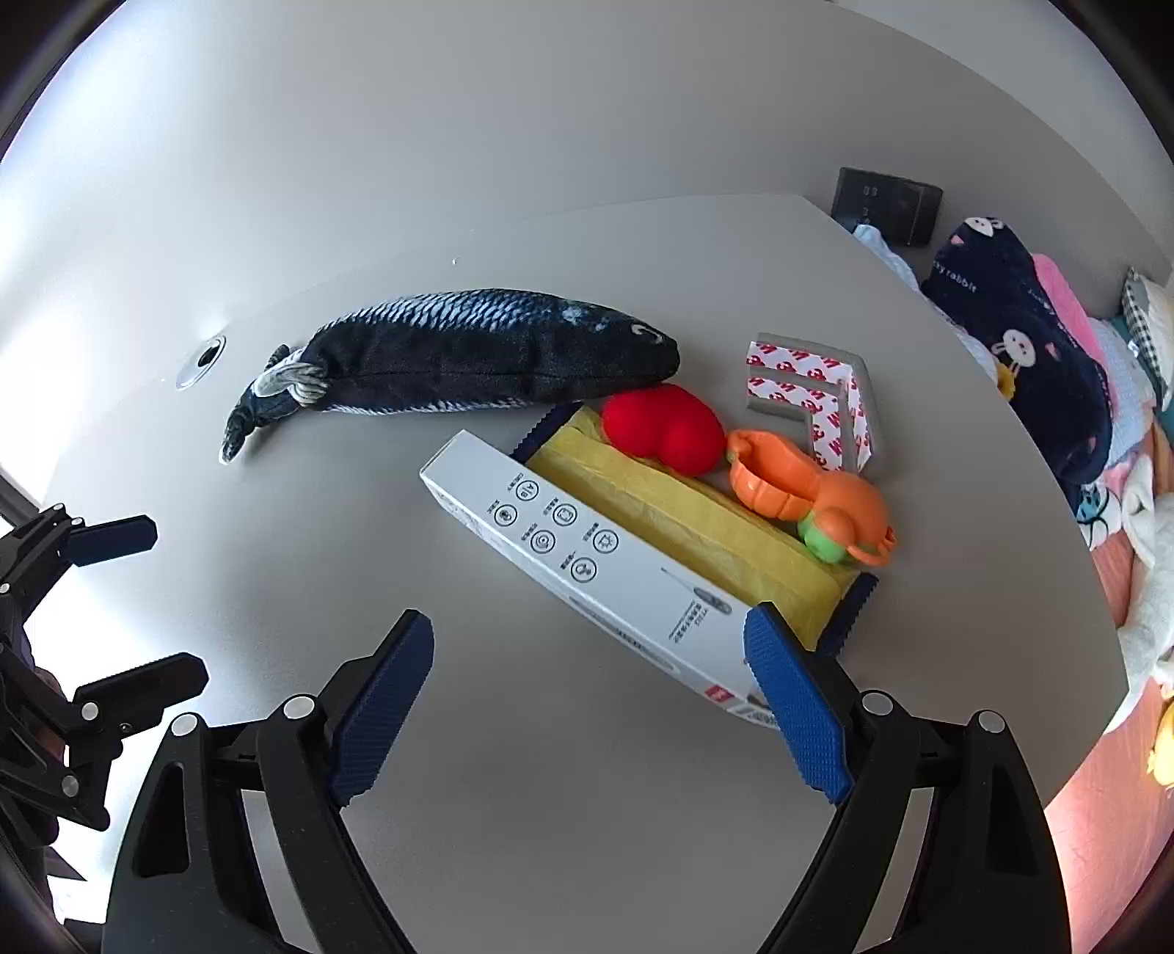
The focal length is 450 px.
Say the depth of the yellow packet. Give it in inches. Reply in plain English.
6.1 inches, roughly.

How long would the red soft toy be if I held it up to a ruler (inches)? Reply in plain English.
Approximately 1.9 inches.

distance camera the grey table at x=558, y=808
Give it in inches. Reply in plain English.
4.9 inches, roughly.

